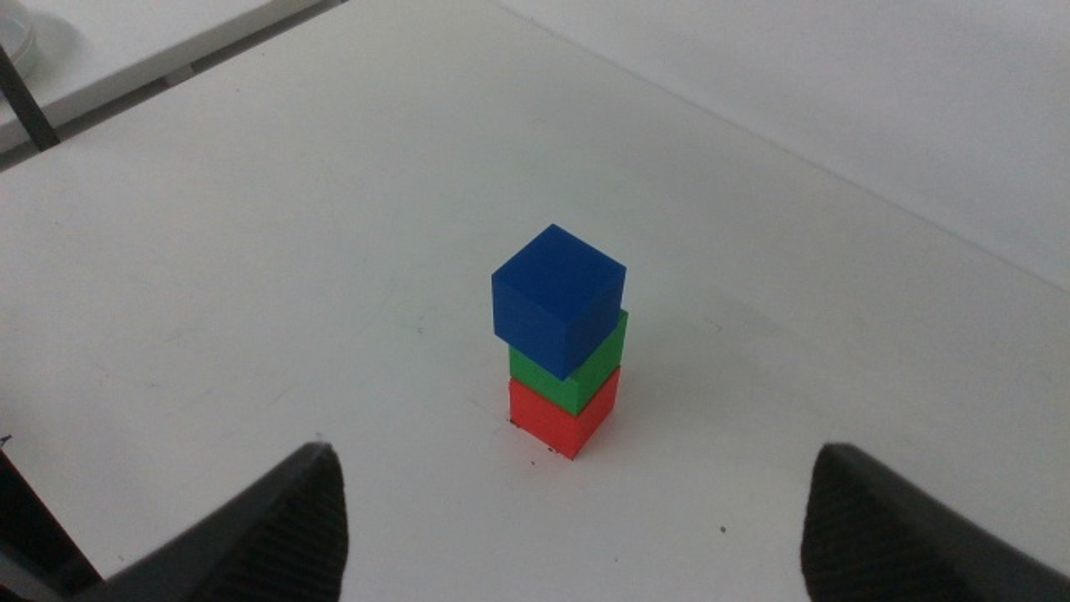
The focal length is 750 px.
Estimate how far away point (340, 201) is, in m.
0.622
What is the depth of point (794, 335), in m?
0.551
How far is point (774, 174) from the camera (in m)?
0.664
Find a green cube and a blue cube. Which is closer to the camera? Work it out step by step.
Green cube: pixel (570, 392), depth ≈ 41.9 cm
Blue cube: pixel (559, 283), depth ≈ 37.3 cm
Compare the depths: 37.3 < 41.9
Answer: blue cube
